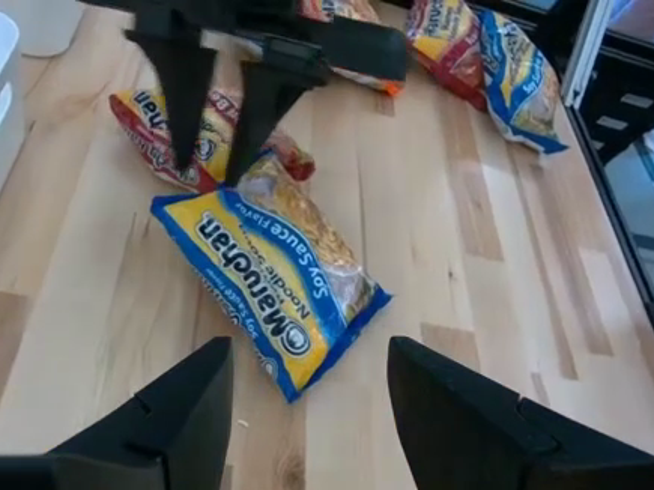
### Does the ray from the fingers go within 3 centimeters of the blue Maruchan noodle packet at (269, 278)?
no

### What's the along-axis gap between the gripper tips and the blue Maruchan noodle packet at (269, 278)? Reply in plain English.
The forward offset of the blue Maruchan noodle packet at (269, 278) from the gripper's fingertips along the gripper's axis is 17.4 centimeters.

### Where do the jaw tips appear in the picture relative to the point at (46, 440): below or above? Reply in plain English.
In the picture, the jaw tips are above the point at (46, 440).

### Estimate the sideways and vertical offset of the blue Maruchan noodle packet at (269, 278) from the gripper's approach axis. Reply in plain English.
The sideways and vertical offset from the gripper's axis to the blue Maruchan noodle packet at (269, 278) is 0.9 centimeters to the left and 4.5 centimeters down.

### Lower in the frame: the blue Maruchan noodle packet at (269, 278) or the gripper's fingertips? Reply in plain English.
In the frame, the gripper's fingertips appear lower than the blue Maruchan noodle packet at (269, 278).

